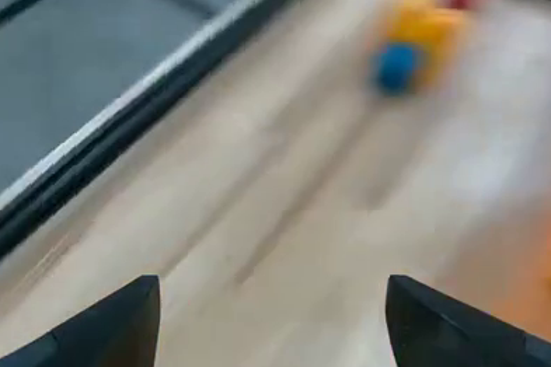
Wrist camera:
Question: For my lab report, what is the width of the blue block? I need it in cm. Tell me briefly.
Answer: About 3.2 cm, judging by the image.

